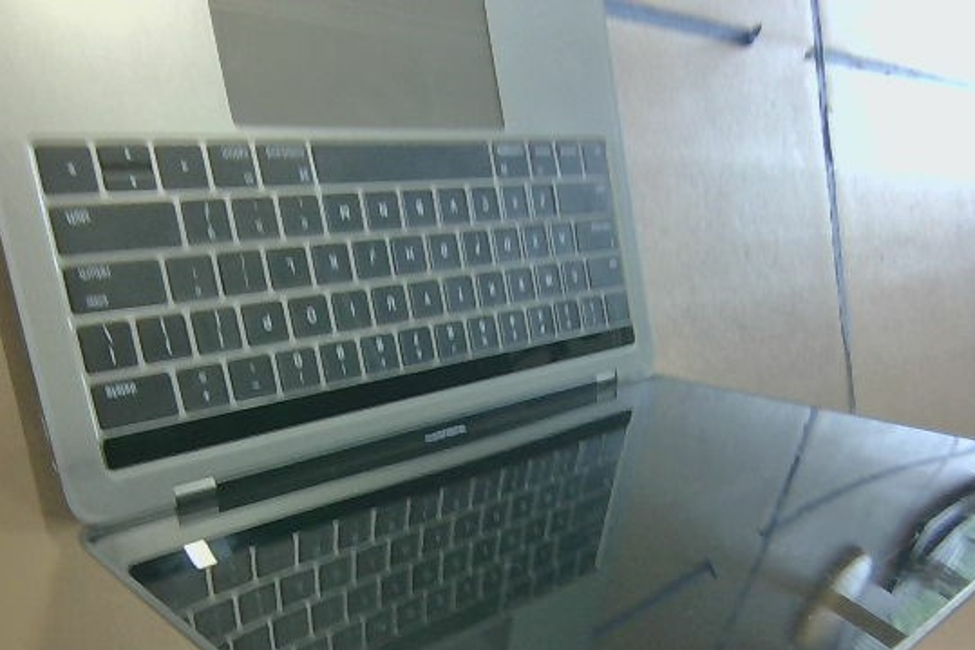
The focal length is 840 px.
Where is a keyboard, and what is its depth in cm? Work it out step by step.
Pixel: (257, 285)
Edge pixels: (317, 142), (374, 406)
Size in pixels = √((374 − 317)² + (406 − 142)²) = 270 px
Physical size ≈ 10.7 cm
Distance from the camera = focal length × physical size ÷ size in pixels = 840 × 10.7 ÷ 270 = 33.3 cm
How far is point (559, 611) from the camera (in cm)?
20.4
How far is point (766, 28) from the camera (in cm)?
57.2
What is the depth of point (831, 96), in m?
0.632
